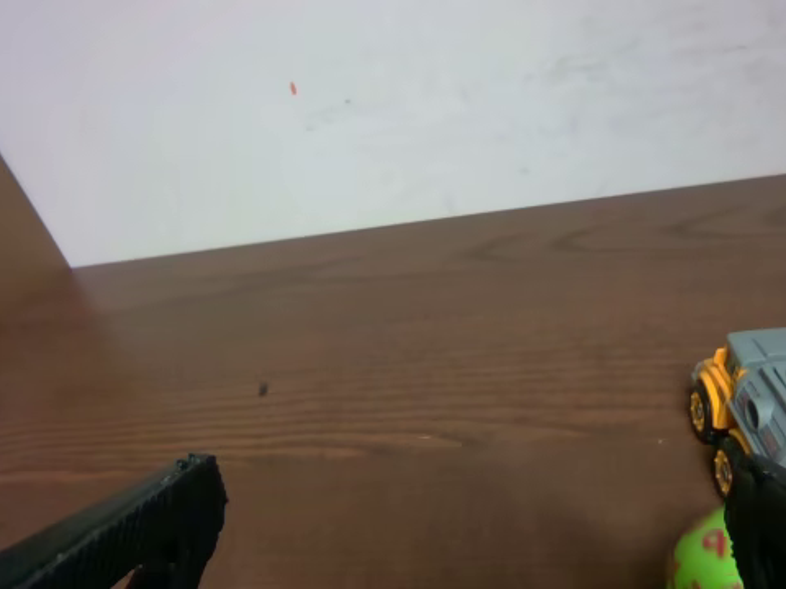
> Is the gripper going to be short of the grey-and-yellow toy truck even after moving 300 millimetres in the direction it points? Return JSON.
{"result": false}
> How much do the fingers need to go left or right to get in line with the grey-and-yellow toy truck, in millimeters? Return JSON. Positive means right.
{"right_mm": 136}
